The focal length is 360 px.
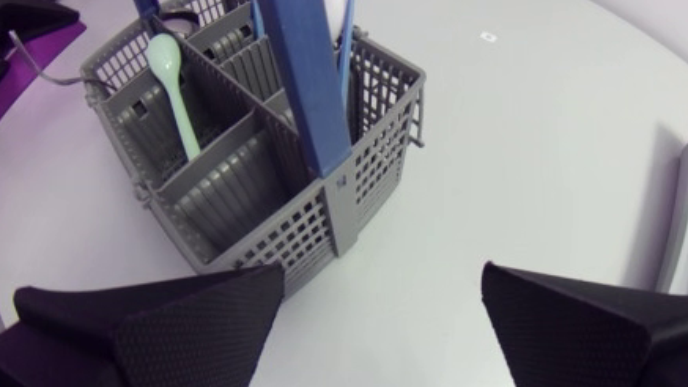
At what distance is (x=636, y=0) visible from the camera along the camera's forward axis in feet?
1.246

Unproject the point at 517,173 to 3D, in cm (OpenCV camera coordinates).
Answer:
(14.9, -1.6, 28.3)

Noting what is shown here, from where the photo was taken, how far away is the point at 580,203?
0.265 meters

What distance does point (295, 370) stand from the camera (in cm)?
22.3

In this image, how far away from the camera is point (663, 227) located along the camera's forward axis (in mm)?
244

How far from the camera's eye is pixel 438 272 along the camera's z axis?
249mm

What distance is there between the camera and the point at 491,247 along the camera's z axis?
25.4cm

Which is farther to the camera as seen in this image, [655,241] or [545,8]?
[545,8]

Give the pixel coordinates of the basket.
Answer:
(252, 137)

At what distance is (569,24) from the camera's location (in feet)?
1.284

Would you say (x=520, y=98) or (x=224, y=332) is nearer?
(x=224, y=332)

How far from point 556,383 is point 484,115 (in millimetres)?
293

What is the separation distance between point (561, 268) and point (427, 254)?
0.363ft

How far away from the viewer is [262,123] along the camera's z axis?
20.9cm

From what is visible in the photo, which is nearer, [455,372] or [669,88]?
[455,372]

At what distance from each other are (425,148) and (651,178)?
249mm

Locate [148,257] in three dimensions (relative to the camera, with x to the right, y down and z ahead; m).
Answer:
(-0.165, 0.054, 0.266)

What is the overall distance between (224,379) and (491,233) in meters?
0.237
